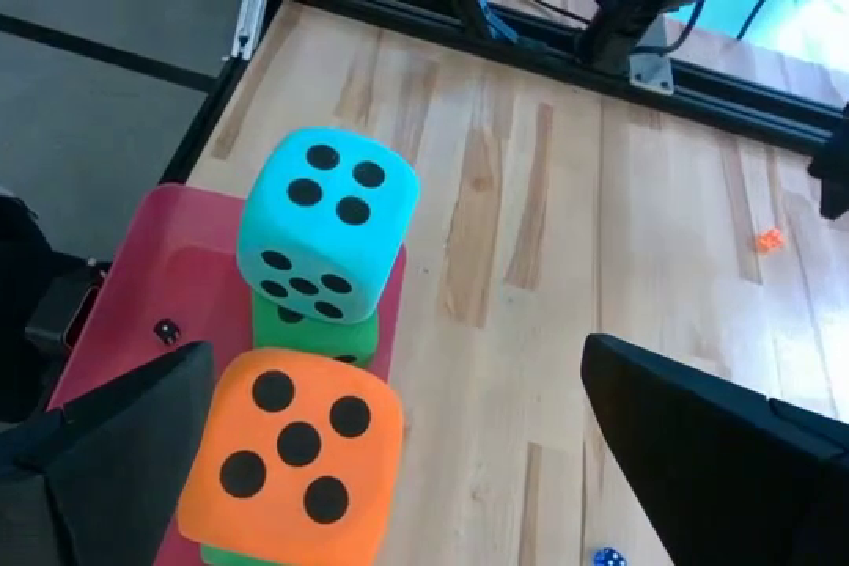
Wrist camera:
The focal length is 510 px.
To avoid the teal die @ (326, 213), the gripper should sidestep right.
Camera depth of the green die @ (318, 334) relative to the orange die @ (294, 456): farther.
Horizontally, the orange die @ (294, 456) falls on this side of the gripper in the photo: left
